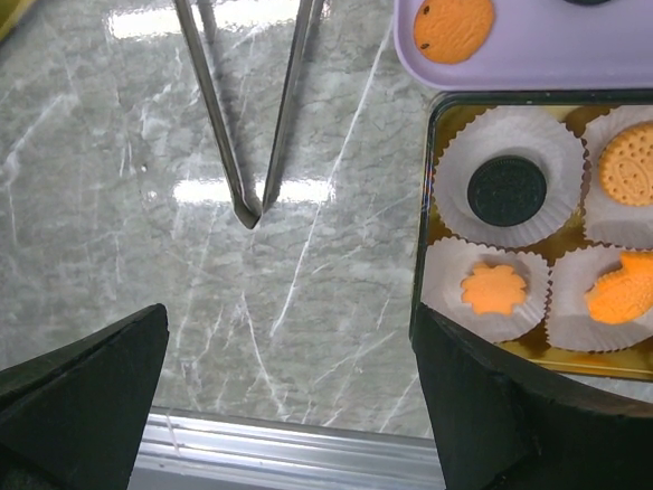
(1) Should a rope on the purple plate at (547, 44) be pulled leftwards to centre it in the frame?
Options: no | yes
Solution: yes
(2) Where should a highlight box go to cover the purple plate at (547, 44), right or left?
Options: left | right
Solution: right
